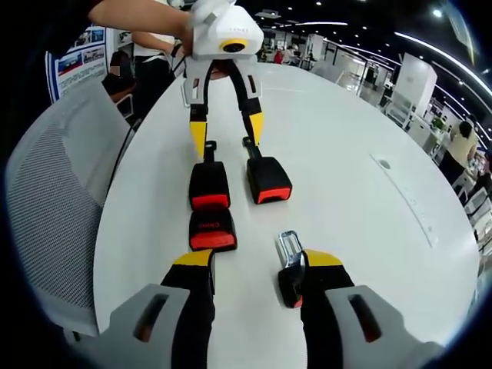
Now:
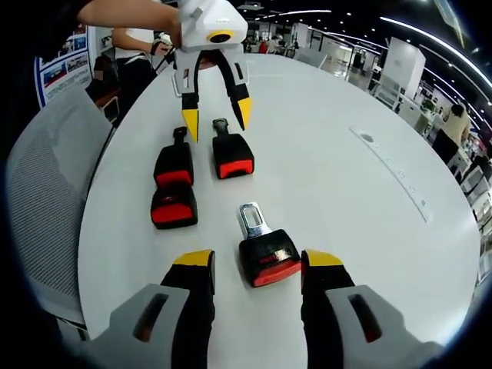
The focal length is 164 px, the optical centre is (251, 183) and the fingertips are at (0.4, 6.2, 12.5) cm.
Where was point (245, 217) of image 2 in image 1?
[283, 245]
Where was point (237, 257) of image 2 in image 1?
[275, 283]
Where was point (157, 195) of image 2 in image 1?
[195, 219]
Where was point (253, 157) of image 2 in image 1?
[291, 185]
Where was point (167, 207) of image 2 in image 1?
[208, 234]
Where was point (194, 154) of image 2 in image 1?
[228, 174]
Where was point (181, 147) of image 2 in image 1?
[215, 166]
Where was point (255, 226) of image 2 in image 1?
[293, 254]
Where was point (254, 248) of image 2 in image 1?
[293, 275]
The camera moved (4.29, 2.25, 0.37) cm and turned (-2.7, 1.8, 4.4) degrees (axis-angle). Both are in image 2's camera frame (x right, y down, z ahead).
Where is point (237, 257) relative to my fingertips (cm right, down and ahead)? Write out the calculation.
Match in image 1: (275, 283)
Lens distortion: too large to triangulate
Depth by eye ~ 15.3 cm
Right of the camera ~ -1.5 cm
Down from the camera ~ 7.4 cm
Offset = (right, down, depth) - fingertips = (-1.5, 7.4, 15.3) - (0.4, 6.2, 12.5) = (-1.9, 1.2, 2.8) cm
Between the fingers? no
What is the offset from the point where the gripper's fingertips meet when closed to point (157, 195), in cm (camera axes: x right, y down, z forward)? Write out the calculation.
Match in image 1: (195, 219)
Lens distortion: too large to triangulate
Depth by eye ~ 16.1 cm
Right of the camera ~ -10.4 cm
Down from the camera ~ 1.4 cm
Offset = (right, down, depth) - fingertips = (-10.4, 1.4, 16.1) - (0.4, 6.2, 12.5) = (-10.8, -4.8, 3.6) cm
Between the fingers? no
